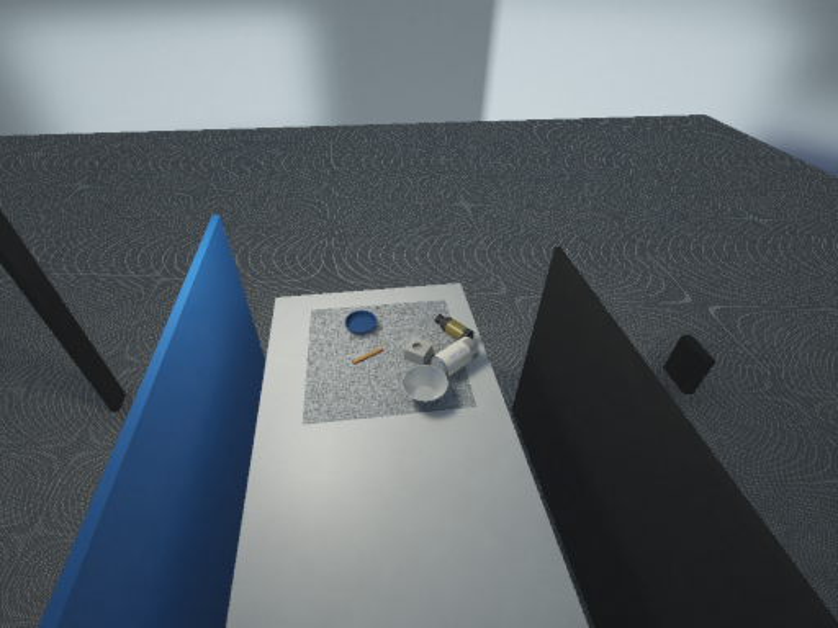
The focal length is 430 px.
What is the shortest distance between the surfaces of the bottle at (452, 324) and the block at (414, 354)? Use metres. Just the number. 0.078
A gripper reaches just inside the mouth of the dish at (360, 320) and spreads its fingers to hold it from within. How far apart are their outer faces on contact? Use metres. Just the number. 0.087
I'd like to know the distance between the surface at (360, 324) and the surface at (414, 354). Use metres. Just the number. 0.221
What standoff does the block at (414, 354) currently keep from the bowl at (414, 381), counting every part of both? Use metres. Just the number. 0.038
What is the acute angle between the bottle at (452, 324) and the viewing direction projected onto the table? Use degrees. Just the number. 47
